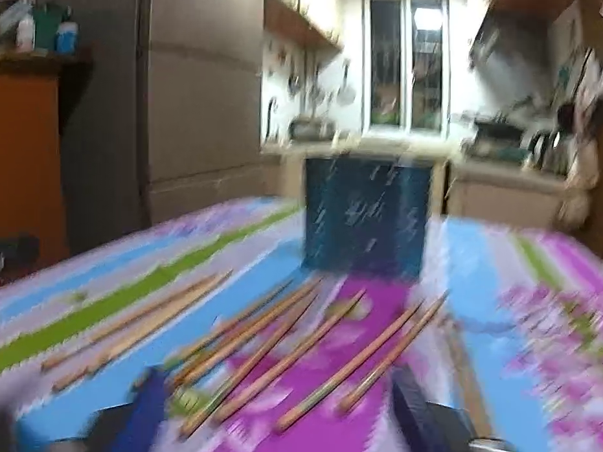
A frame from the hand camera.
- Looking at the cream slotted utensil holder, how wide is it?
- I don't see a cream slotted utensil holder.
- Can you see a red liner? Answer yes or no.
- no
